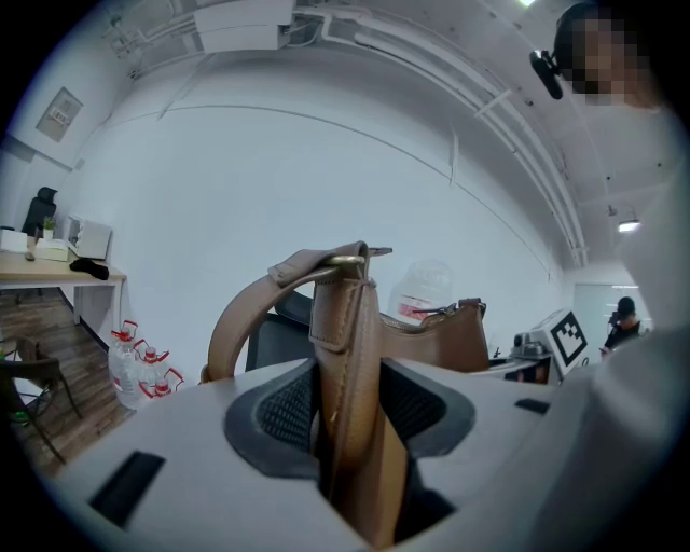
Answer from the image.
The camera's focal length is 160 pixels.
- Let me know the depth of the spot at (205, 249).
- 689 millimeters
- Need to know if the spot at (254, 275) is further from the camera than the spot at (433, 160). Answer yes or no.
- no
- Measure the straight-line distance from the spot at (254, 275) to the spot at (408, 224).
- 913 millimeters
